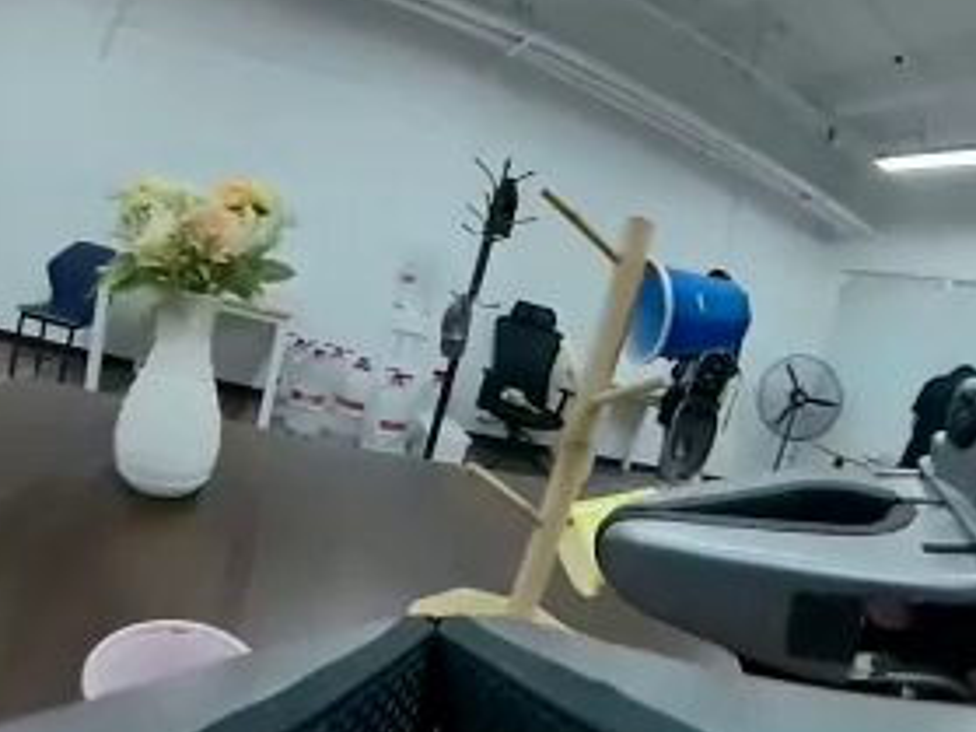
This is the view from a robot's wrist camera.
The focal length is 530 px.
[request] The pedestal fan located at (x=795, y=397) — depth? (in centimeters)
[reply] 400.1 cm, roughly.
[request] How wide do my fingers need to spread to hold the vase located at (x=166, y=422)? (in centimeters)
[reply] Around 8.2 cm across.
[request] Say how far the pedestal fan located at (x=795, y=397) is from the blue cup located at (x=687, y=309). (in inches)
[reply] Around 189.2 in.
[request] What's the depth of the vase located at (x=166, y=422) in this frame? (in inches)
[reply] About 17.8 in from the camera.
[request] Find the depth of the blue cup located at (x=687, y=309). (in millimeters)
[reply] I'd say 305 mm.
